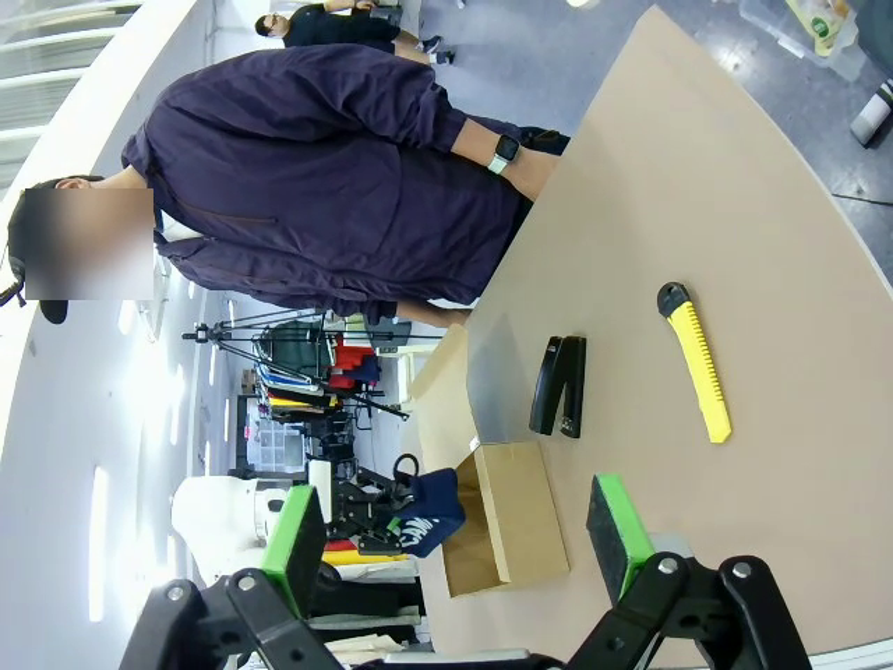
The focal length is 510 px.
Input: I'd like to know the width of the stapler. Answer in a sentence.
Output: The stapler is approximately 56 millimetres in width.
Input: What's the distance from my viewpoint to the stapler? Answer in a sentence.
Output: The depth of the stapler is 558 millimetres.
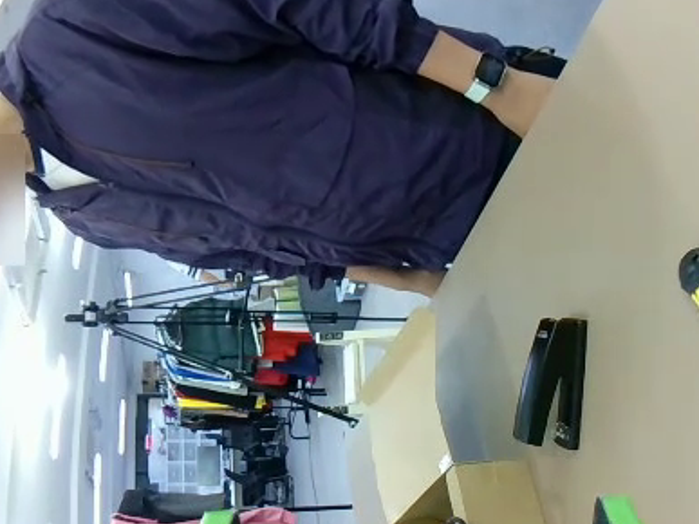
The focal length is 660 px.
Input: What's the distance from my viewpoint to the stapler? Answer in a sentence.
Output: The depth of the stapler is 558 millimetres.
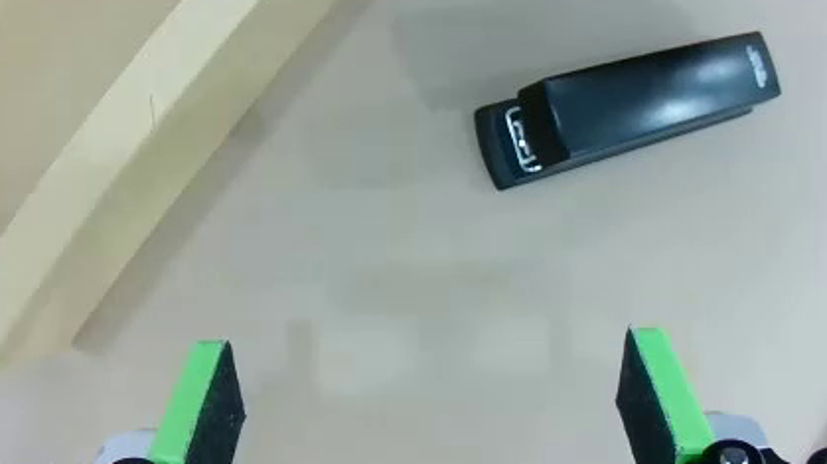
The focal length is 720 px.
Input: What's the distance from my viewpoint to the box? Answer in a sentence.
Output: The depth of the box is 253 millimetres.
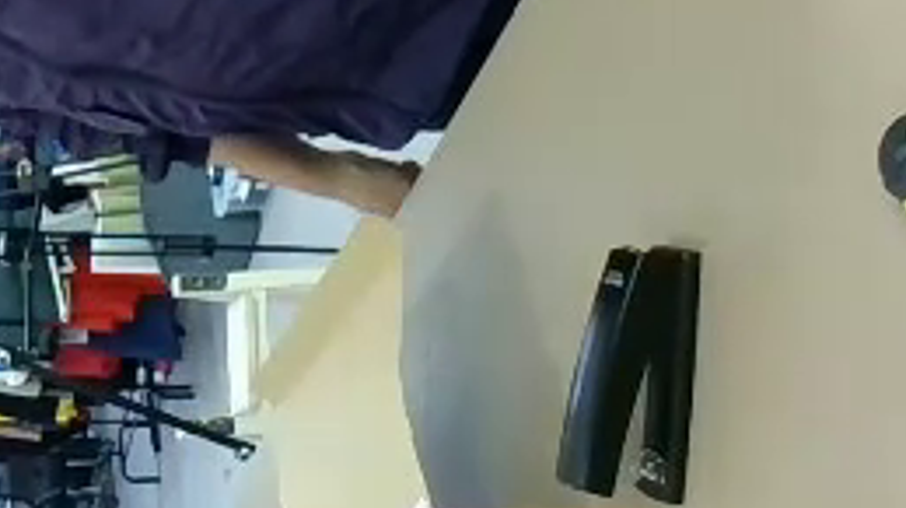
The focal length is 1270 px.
Input: What's the distance from my viewpoint to the stapler? Answer in a sentence.
Output: The depth of the stapler is 558 millimetres.
